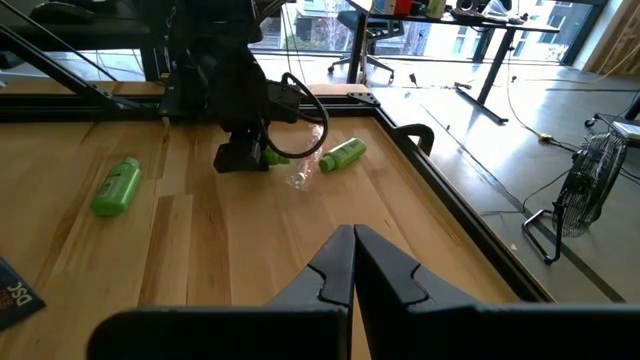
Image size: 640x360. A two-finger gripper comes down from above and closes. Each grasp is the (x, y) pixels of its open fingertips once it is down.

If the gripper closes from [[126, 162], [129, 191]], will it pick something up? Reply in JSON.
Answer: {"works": false, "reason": "finger_hits_object"}

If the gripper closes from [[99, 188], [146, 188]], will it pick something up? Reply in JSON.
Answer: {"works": true}

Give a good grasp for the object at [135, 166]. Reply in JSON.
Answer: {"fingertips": [[96, 185], [151, 186]]}

